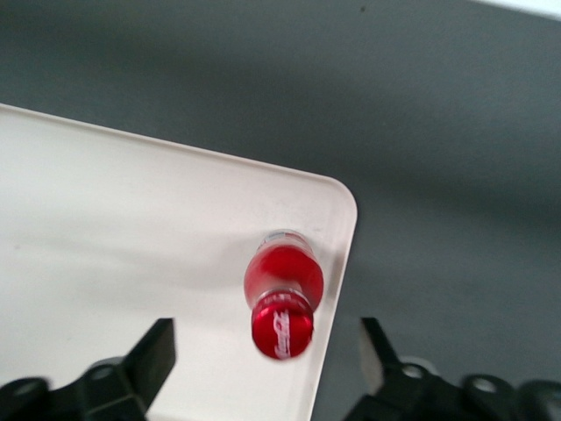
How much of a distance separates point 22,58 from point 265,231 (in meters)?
0.276

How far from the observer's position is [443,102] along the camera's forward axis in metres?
0.323

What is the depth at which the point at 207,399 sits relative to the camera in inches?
12.79

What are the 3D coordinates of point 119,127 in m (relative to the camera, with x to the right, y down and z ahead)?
(-0.154, -0.078, 0.314)

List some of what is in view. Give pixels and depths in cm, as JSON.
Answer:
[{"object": "cream-white tray", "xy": [132, 227], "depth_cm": 31.7}, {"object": "coke bottle", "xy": [281, 294], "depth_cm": 14.9}]

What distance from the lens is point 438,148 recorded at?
0.324 metres

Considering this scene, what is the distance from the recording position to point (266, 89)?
0.317 meters

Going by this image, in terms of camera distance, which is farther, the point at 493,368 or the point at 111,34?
the point at 493,368

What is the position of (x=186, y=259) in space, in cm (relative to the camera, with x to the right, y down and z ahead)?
(-9.3, 4.6, 32.0)

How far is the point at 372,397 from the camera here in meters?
0.080

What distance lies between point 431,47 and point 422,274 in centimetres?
21.8

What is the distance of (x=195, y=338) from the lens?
0.323 metres

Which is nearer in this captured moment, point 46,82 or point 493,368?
point 46,82

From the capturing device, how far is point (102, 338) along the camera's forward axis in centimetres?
32.0

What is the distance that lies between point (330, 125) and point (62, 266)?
286 millimetres

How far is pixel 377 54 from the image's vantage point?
0.320m

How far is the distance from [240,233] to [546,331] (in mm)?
318
